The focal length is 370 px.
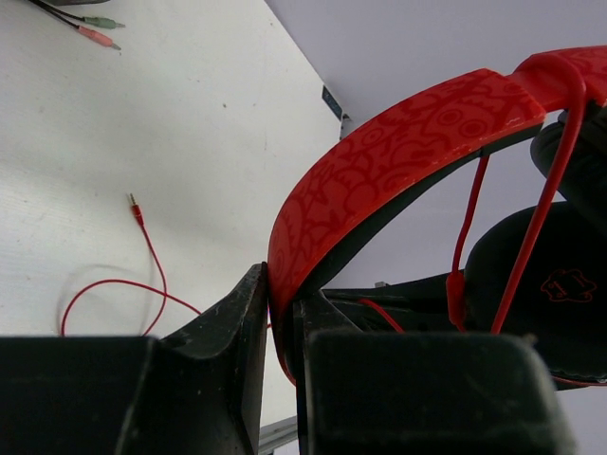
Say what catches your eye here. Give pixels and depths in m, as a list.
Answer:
- black-padded earcup (554, 284): 0.169 m

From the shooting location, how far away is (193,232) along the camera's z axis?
1.636 feet

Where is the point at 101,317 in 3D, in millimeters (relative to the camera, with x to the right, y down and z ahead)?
(-205, 91, 390)

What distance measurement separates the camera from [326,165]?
111mm

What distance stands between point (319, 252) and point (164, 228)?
0.392 metres

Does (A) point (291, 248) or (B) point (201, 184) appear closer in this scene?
(A) point (291, 248)

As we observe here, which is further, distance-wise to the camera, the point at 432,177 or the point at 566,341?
the point at 566,341

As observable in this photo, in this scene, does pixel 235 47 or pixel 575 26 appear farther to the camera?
pixel 575 26

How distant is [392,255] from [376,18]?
0.477 m

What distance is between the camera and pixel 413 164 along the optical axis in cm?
9.3

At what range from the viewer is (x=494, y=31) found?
625 mm

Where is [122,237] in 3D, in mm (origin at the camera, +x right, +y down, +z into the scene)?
(-191, 7, 408)

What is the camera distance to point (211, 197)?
0.526m

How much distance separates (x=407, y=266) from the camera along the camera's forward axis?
823 millimetres

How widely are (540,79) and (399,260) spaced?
2.504ft

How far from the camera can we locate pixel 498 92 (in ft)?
0.296

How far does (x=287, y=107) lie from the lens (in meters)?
0.691

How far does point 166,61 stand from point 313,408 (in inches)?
19.60
